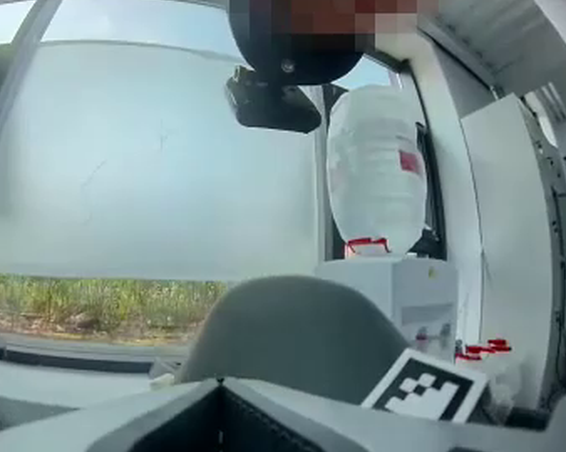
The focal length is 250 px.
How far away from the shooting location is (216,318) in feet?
0.920

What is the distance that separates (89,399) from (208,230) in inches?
31.00

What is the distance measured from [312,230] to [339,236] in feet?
0.468

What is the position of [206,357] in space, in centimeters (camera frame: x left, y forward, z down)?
(7.9, 24.7, 14.6)

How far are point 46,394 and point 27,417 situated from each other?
97mm

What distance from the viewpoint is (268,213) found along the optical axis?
118.8 centimetres

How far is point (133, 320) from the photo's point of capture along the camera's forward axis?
0.865 m

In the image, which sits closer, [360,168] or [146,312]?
[360,168]

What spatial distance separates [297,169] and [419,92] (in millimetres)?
1343

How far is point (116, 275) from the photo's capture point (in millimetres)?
845

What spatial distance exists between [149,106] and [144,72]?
0.216 metres

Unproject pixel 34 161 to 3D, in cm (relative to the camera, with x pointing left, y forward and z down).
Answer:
(104.7, 75.5, -32.3)

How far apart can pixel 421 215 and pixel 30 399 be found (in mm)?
1237

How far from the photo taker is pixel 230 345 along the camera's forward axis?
27.0 centimetres

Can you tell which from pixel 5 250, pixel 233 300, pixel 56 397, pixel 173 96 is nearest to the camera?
pixel 233 300

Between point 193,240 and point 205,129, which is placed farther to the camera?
point 205,129

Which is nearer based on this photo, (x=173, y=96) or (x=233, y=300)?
(x=233, y=300)

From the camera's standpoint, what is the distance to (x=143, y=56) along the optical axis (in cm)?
106.4

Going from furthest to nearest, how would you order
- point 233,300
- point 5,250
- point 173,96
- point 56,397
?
1. point 173,96
2. point 5,250
3. point 56,397
4. point 233,300

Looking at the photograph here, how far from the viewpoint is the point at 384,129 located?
0.660 metres

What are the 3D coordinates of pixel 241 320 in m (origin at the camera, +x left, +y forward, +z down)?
(0.047, 0.295, 0.117)

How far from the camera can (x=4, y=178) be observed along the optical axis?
0.678 m

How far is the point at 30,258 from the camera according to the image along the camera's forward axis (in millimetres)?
690
